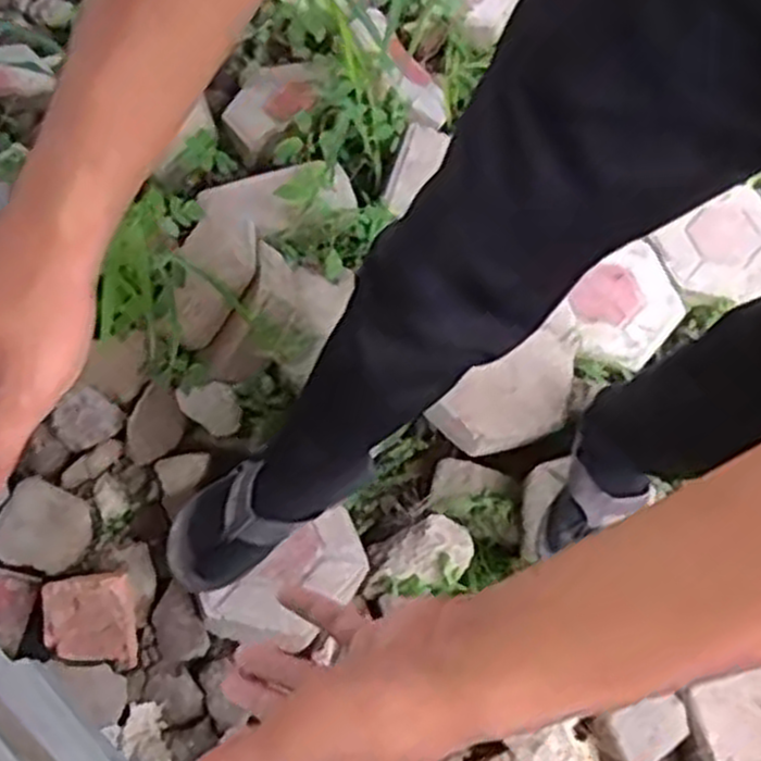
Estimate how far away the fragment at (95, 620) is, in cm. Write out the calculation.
Endpoints: (117, 571), (118, 669)
Real size ≈ 10.7 cm
Apparent size = sqrt((118 - 117)^2 + (669 - 571)^2) = 98 px
Focal length ≈ 860 px
Distance from the camera = focal length * real size / apparent size = 860 * 10.7 / 98 = 93.9 cm
